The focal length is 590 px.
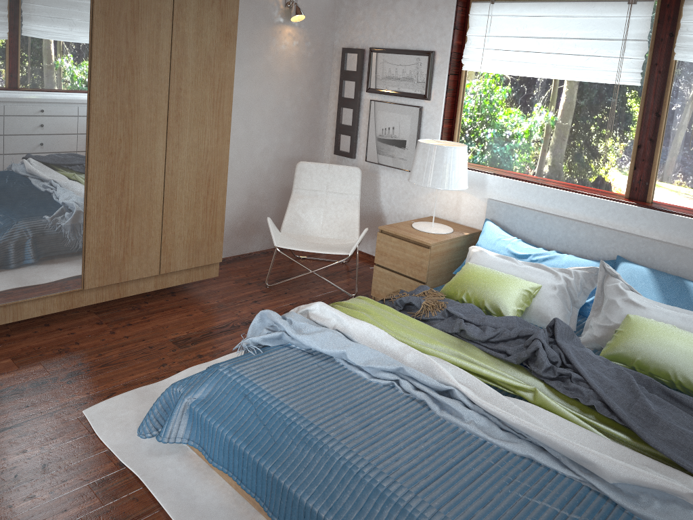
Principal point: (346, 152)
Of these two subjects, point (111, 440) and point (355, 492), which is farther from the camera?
point (111, 440)

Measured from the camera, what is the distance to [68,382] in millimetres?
2697

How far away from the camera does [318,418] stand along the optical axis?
2.09 m

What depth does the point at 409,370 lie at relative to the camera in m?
2.31

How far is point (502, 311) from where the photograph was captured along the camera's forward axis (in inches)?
120

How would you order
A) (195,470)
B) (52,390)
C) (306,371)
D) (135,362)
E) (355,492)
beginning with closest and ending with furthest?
(355,492), (195,470), (306,371), (52,390), (135,362)

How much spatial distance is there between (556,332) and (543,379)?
260mm

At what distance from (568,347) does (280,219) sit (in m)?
2.89

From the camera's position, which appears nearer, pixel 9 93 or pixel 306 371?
pixel 306 371

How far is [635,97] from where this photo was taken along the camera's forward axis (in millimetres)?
3515

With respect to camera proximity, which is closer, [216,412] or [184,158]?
[216,412]

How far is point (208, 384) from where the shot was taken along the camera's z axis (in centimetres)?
231

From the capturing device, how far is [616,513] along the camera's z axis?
1.76m

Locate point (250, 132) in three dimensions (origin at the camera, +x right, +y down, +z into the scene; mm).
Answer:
(-742, -157, 4542)

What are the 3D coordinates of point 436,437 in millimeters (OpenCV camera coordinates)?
(311, 985, 2047)

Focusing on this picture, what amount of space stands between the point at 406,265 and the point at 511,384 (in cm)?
149

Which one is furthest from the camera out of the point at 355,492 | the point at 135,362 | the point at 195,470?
the point at 135,362

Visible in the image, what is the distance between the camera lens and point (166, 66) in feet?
10.8

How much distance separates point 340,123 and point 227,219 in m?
1.23

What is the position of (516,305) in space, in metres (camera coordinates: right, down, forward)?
(0.88, 0.79, 3.05)

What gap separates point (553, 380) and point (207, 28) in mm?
2556

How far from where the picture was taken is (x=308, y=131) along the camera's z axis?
4.99 meters

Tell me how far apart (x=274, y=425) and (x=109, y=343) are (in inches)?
55.5
